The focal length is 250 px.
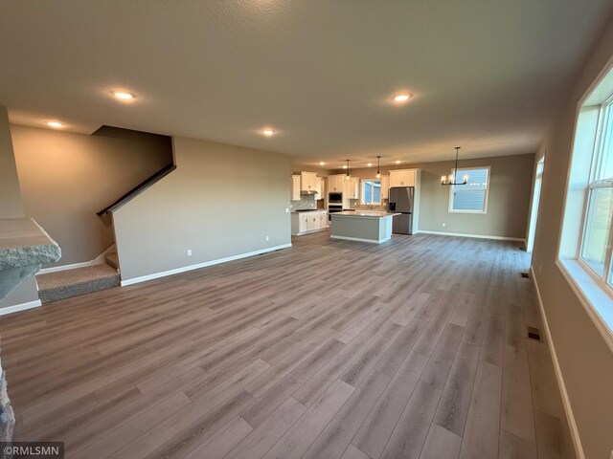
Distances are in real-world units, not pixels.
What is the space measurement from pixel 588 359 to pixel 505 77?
2340mm

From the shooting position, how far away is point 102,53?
6.10 feet

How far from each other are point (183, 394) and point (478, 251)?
6955 millimetres

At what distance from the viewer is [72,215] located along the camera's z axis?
445 cm

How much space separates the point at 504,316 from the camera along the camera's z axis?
2986mm

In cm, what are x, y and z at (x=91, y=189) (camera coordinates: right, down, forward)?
(-400, -74, 460)

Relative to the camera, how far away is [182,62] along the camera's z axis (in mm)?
2014

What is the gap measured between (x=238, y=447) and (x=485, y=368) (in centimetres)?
203

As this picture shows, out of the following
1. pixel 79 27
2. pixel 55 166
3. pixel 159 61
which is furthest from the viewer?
pixel 55 166

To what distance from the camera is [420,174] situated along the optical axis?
880 centimetres

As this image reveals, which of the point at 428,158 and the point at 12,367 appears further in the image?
the point at 428,158

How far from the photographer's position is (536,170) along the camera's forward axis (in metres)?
6.23

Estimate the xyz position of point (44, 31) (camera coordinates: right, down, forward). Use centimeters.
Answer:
(-170, -129, 160)

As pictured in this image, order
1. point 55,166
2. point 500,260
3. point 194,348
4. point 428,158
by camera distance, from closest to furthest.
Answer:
point 194,348
point 55,166
point 500,260
point 428,158

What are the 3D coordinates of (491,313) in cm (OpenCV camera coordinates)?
(230, 104, 308)

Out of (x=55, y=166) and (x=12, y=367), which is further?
(x=55, y=166)

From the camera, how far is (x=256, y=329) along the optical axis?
272 centimetres

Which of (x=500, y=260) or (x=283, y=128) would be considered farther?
(x=500, y=260)

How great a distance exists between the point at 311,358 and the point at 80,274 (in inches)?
167

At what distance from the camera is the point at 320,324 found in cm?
281

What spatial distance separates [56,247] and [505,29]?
261 cm

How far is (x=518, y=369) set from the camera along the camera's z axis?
2102mm

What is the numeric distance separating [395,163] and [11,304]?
9811mm
